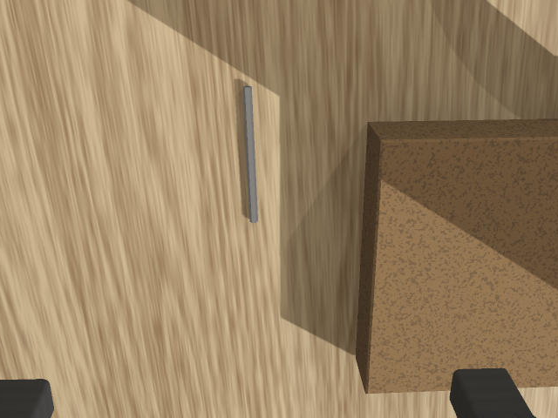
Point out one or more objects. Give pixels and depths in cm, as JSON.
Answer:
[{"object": "box", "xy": [506, 252], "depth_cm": 21.5}]

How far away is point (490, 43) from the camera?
0.694 ft

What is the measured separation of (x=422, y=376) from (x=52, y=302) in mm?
144

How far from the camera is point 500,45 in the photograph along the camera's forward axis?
0.695 feet

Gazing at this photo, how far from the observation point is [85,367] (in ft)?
0.830

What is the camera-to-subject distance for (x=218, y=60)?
0.685 ft

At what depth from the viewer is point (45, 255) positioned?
233 millimetres

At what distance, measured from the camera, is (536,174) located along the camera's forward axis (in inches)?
8.04

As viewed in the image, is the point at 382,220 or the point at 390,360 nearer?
the point at 382,220

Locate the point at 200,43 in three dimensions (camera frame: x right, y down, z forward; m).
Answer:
(-0.026, -0.055, 0.206)

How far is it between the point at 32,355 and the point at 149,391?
0.161 ft

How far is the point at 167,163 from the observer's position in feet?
0.728

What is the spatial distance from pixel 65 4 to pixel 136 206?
72mm

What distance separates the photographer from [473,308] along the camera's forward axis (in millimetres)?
223

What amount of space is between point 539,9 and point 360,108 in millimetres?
67

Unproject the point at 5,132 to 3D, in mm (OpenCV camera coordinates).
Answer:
(-94, -26, 215)

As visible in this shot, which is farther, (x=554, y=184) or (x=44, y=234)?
(x=44, y=234)
